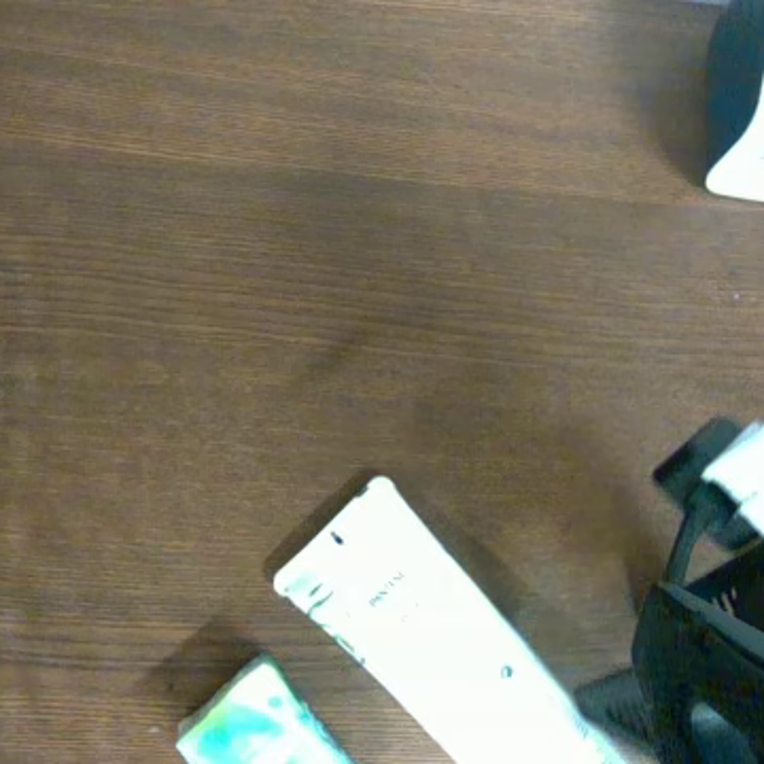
(1) Find the gripper displacement, left-right and up-down in the camera view, that aligns it with the small teal packet @ [253, 728]. (in inches)
Solution: Left 0.8 inches and down 7.6 inches
(2) Report the distance the small teal packet @ [253, 728] lies ahead of the fingertips along the gripper's heading. (in inches)
Solution: Approx. 5.2 inches
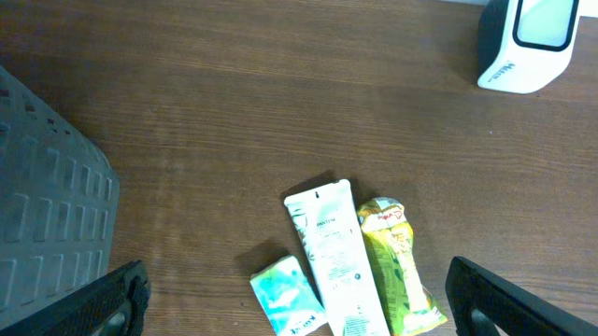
(3) Find the gripper displacement, left-right and up-down in the camera view, that aligns it with the small teal packet @ [291, 306]. (in inches)
Solution: Left 0.3 inches and down 7.3 inches
(4) Report the distance the grey basket @ [59, 178] lies ahead of the fingertips along the gripper's heading. (in inches)
Solution: Approx. 4.6 inches
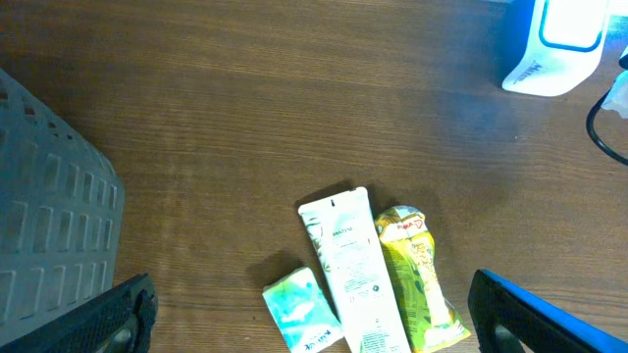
(5) Find the gripper displacement, left-right and up-down in the camera view, that aligns it with the small teal packet @ [308, 324]. (in inches)
Solution: Left 0.2 inches and down 7.4 inches
(6) Report the distance the small teal packet @ [308, 324] lies ahead of the fingertips along the gripper's heading. (in inches)
Solution: Approx. 5.5 inches
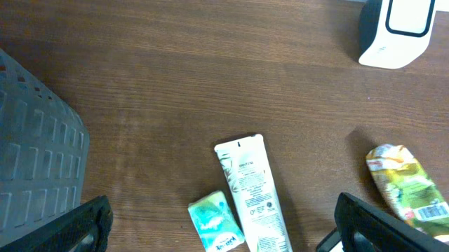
(7) Find the gripper displacement, left-right and up-down in the camera view, that aligns it with the small teal packet @ [219, 231]. (in inches)
Solution: Left 0.3 inches and down 7.4 inches
(8) Report the distance the grey basket @ [44, 135] lies ahead of the fingertips along the gripper's heading. (in inches)
Solution: Approx. 4.6 inches
